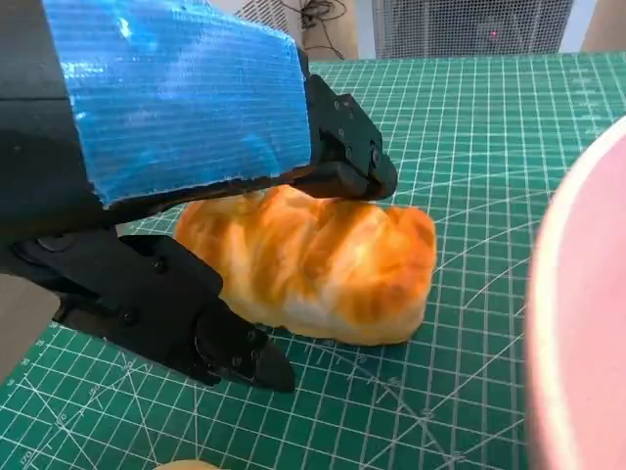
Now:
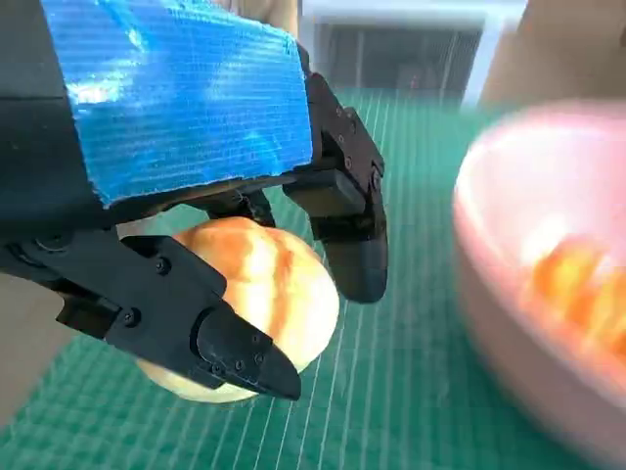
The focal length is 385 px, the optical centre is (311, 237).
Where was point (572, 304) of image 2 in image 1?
out of view
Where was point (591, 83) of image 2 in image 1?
out of view
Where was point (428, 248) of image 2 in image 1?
[503, 308]
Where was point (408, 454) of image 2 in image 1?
out of view
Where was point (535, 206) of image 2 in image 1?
out of view
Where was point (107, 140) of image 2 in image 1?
on the gripper
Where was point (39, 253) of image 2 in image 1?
on the gripper
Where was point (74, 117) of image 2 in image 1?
on the gripper
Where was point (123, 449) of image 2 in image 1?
out of view
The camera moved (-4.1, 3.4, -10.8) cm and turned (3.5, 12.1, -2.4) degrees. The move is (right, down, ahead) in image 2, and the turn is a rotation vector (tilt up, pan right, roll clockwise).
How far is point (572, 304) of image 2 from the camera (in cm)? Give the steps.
Same point in image 1: out of view, so can't triangulate
Estimated depth ≈ 17.3 cm
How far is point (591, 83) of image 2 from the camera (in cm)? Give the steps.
Same point in image 1: out of view, so can't triangulate
Estimated depth ≈ 202.7 cm
